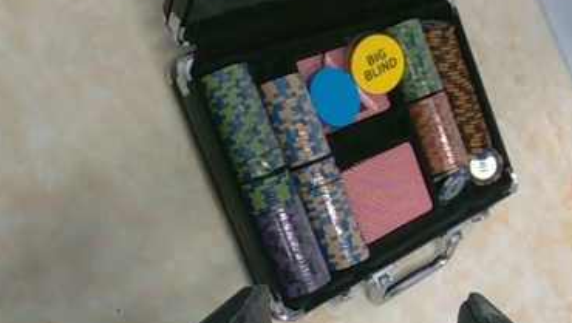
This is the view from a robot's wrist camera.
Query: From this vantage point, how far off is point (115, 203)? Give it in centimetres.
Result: About 48 centimetres.
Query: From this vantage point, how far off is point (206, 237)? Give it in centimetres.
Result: About 51 centimetres.
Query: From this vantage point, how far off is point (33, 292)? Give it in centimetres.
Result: About 44 centimetres.
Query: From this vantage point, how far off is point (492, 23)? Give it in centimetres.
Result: About 72 centimetres.
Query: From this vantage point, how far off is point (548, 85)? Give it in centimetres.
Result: About 76 centimetres.
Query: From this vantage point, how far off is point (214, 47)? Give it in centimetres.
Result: About 50 centimetres.
